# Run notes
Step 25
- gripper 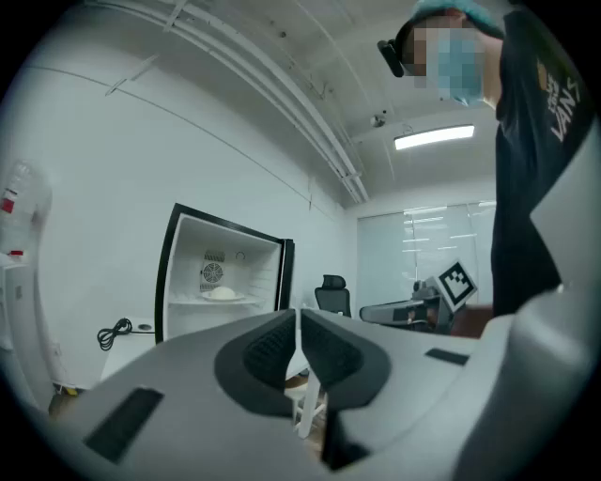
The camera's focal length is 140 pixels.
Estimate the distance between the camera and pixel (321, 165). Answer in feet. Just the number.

8.0

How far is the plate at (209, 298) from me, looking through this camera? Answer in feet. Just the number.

1.2

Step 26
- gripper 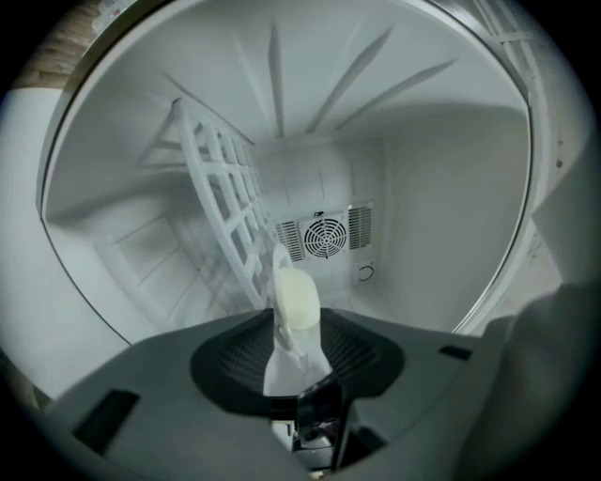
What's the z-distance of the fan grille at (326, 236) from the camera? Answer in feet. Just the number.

0.8

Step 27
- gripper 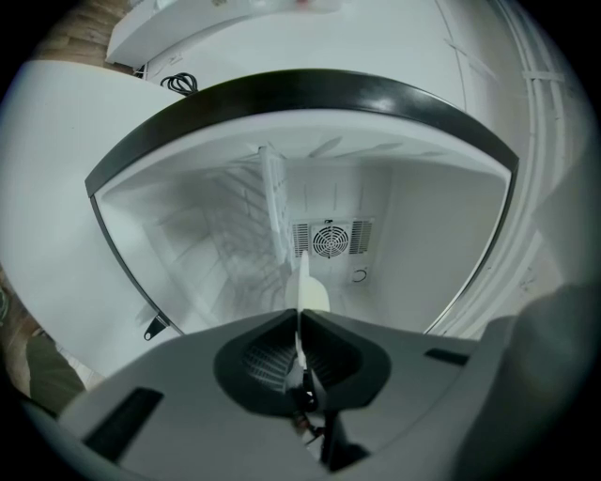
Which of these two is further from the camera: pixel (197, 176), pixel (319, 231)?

pixel (319, 231)

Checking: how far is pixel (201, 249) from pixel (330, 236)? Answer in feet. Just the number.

0.8

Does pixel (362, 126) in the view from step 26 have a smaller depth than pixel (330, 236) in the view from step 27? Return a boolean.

True

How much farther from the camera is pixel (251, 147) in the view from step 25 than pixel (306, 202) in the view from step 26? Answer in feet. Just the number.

3.4

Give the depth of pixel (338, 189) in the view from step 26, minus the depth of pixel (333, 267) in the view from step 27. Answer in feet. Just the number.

-0.4

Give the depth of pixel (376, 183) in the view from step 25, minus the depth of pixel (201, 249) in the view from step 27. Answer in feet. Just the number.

8.2

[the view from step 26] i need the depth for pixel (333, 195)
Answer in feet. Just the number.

0.8

